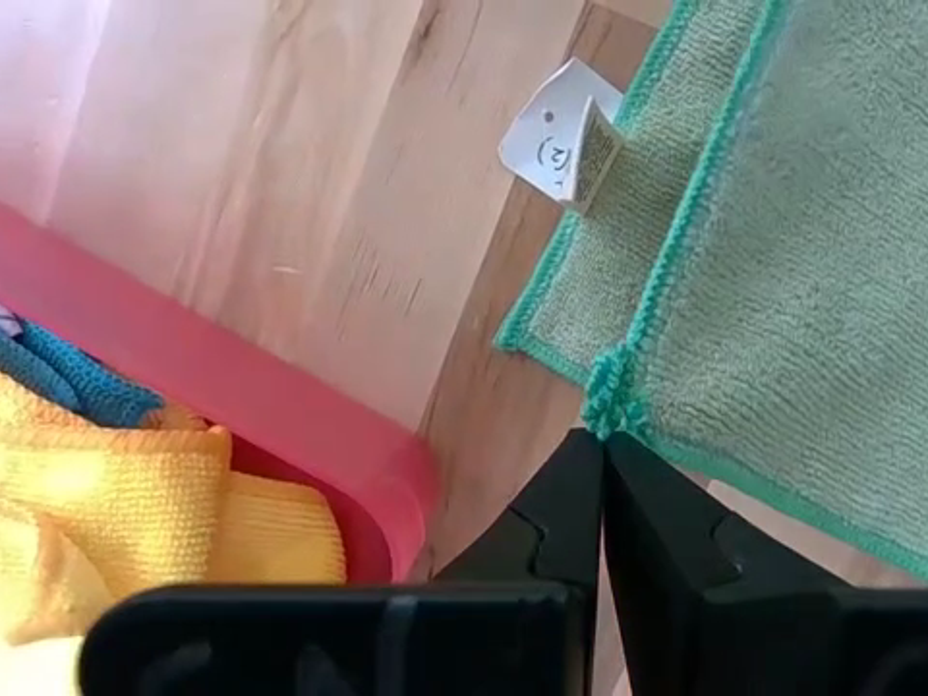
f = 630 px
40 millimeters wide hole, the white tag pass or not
Yes.
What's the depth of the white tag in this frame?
182 millimeters.
